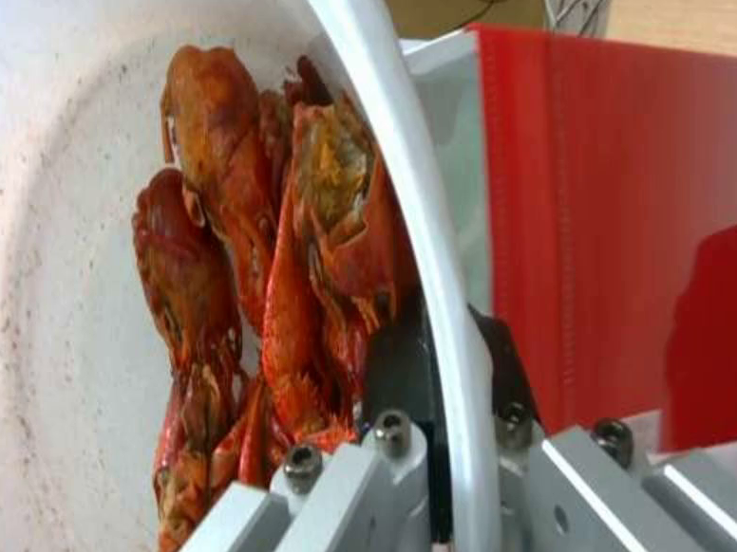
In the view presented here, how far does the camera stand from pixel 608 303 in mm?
177

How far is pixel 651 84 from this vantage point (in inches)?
6.81

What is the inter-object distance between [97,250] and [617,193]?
0.203 metres

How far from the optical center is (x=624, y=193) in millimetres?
174

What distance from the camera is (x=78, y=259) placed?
0.618 feet

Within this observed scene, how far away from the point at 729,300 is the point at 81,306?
0.274 meters

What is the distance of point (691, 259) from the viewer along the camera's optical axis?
187mm

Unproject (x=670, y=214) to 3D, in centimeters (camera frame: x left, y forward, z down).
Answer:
(-12.3, 18.2, -1.9)

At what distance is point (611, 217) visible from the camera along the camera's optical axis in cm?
17.3

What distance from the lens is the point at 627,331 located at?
18.1cm

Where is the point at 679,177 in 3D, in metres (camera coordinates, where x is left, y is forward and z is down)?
(-0.126, 0.181, -0.030)

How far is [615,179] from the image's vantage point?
172 millimetres

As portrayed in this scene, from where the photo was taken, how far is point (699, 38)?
1.219 ft

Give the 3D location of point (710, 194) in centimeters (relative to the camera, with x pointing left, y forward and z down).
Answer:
(-14.4, 18.5, -2.5)
